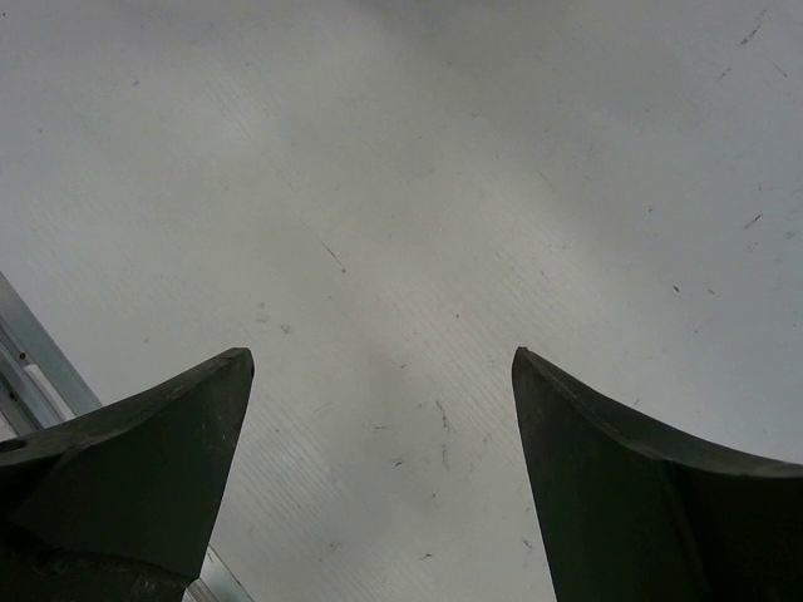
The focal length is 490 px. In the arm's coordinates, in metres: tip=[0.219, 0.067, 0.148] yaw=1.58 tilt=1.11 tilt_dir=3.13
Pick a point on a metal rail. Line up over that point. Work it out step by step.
Metal rail: at (25, 376)
Where the gripper would land: (381, 389)
Error right in the picture ≈ -0.205 m
Error up in the picture ≈ 0.005 m
Picture right, in the arm's axes = (cos(yaw), sin(yaw)) = (cos(1.58), sin(1.58)) = (-0.009, 1.000)
Picture up, in the arm's axes = (-sin(yaw), cos(yaw)) = (-1.000, -0.009)
Move = error right × picture right + error up × picture up = -0.205 × (-0.009, 1.000) + 0.005 × (-1.000, -0.009) = (-0.003, -0.205) m
Target = tip + move = (0.219, 0.067) + (-0.003, -0.205) = (0.216, -0.138) m
Distance to move = √((-0.003)² + (-0.205)²) = 0.205 m
Lined up to begin with (within 0.02 m)? 0.205 ≥ 0.02, so no
